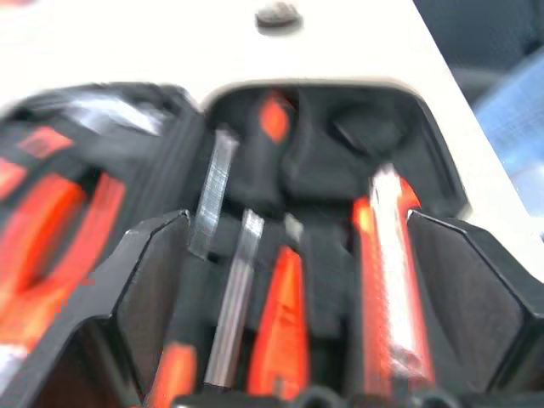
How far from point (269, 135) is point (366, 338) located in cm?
12.0

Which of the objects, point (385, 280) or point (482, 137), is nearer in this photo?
point (385, 280)

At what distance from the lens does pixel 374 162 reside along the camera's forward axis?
18.5cm

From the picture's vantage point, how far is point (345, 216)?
168 millimetres

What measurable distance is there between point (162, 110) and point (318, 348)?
0.584 feet

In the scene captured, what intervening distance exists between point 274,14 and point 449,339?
0.35 metres

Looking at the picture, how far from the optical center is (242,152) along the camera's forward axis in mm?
196

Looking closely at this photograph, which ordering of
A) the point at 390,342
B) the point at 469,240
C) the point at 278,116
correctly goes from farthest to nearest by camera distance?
the point at 278,116
the point at 390,342
the point at 469,240

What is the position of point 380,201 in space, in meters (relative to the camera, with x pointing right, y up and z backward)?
(0.052, 0.003, -0.160)

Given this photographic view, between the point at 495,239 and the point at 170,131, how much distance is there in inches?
7.12

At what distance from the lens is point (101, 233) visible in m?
0.16

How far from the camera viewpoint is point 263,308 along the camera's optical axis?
137 millimetres

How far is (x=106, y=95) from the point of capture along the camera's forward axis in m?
0.24

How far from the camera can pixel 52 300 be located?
0.457 feet

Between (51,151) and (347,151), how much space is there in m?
0.17

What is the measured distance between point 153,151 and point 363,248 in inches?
5.05

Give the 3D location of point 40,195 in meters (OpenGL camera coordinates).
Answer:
(-0.122, 0.006, -0.175)

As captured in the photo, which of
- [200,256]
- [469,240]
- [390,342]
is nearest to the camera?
[469,240]

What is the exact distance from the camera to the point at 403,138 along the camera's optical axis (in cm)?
19.5

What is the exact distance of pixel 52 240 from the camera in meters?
0.17

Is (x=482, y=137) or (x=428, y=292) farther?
(x=482, y=137)

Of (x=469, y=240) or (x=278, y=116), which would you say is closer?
(x=469, y=240)

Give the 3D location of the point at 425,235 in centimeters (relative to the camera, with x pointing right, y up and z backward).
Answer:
(4.2, -0.8, -9.2)
